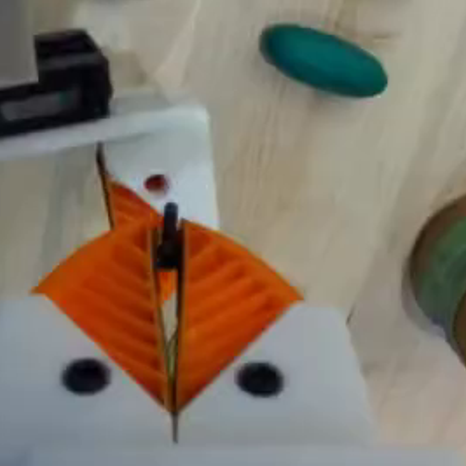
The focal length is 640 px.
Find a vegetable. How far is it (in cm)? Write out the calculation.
Pixel: (325, 58)
Endpoints: (261, 33), (385, 88)
Size in pixels = √((385 - 261)² + (88 - 33)²) = 136 px
Actual size ≈ 8.9 cm
Depth = focal length × actual size / size in pixels = 640 × 8.9 / 136 = 41.9 cm
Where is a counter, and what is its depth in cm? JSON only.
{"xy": [370, 171], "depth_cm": 46.4}
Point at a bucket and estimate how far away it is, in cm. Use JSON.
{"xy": [463, 266], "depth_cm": 43.5}
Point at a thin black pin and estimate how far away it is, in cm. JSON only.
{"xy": [168, 224], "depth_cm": 19.0}
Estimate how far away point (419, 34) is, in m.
0.431
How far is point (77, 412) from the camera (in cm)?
13.1
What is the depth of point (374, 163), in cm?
46.1
